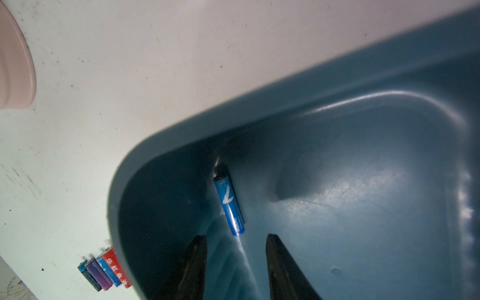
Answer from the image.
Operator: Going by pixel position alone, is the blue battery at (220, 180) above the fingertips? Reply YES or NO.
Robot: YES.
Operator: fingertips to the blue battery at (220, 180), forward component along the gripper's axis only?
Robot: 2.9 centimetres along the approach axis.
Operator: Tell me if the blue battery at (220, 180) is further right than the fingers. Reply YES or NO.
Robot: NO
